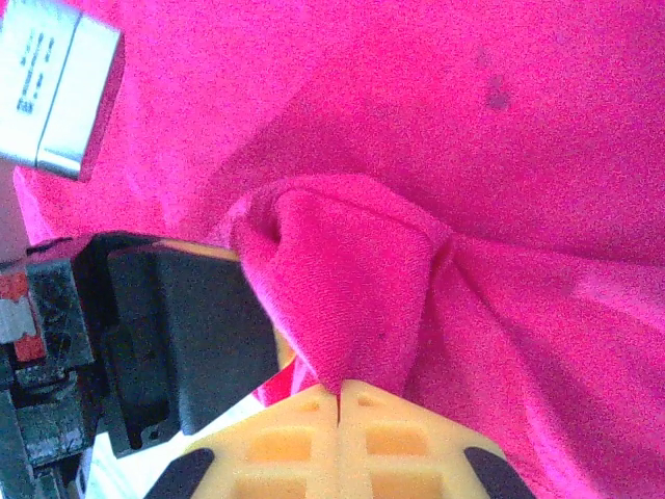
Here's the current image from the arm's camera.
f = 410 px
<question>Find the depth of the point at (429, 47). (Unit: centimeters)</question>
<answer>14.2cm.</answer>
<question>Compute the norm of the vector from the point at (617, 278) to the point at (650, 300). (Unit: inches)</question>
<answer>0.4in.</answer>
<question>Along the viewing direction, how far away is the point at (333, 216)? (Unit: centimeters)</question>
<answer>13.0cm.</answer>
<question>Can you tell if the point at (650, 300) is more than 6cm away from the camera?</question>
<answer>Yes.</answer>
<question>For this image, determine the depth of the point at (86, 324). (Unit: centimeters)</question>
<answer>9.3cm.</answer>
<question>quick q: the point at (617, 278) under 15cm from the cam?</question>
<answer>Yes.</answer>
